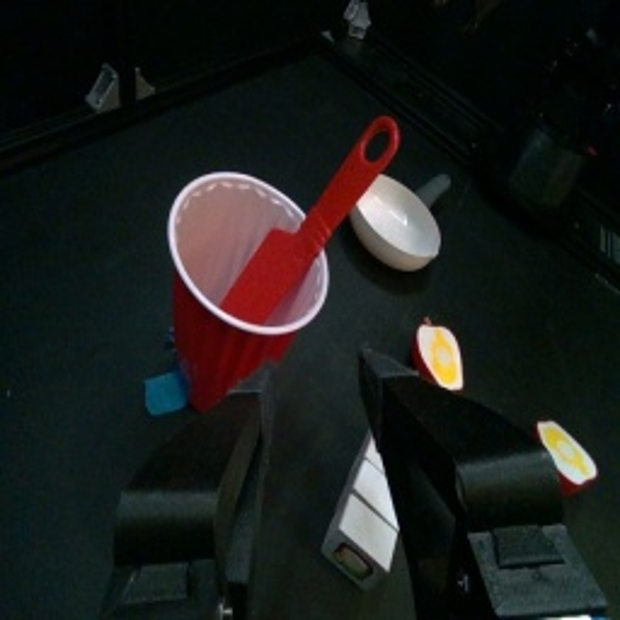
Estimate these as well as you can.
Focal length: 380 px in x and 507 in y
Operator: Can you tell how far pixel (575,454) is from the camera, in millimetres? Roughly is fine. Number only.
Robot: 367
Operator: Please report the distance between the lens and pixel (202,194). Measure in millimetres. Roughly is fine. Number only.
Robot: 249
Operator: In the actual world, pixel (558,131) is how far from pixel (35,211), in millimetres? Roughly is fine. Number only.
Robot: 830
